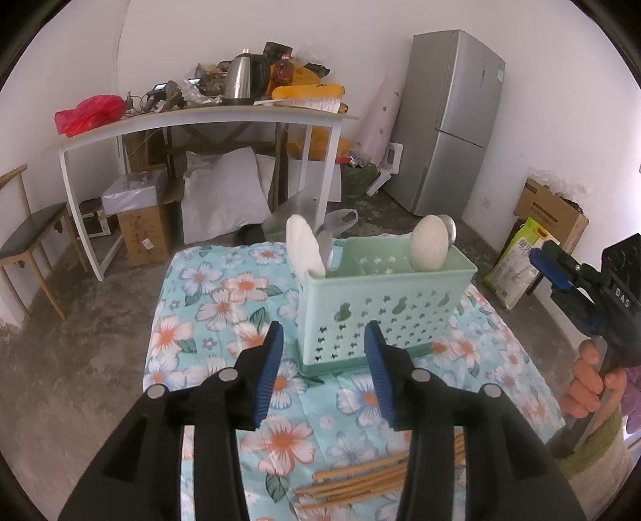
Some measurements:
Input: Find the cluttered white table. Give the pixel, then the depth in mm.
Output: (208,115), 578 mm
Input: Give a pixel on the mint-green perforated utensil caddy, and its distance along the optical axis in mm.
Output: (385,305), 216 mm
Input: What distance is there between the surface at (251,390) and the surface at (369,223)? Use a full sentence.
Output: The distance of the surface at (251,390) from the surface at (369,223) is about 1635 mm.
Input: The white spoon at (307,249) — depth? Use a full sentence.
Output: The distance between the lens and the white spoon at (307,249) is 188 mm.
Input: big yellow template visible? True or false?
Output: False
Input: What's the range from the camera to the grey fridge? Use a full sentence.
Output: The distance from the camera to the grey fridge is 1320 mm.
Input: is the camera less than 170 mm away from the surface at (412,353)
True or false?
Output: False
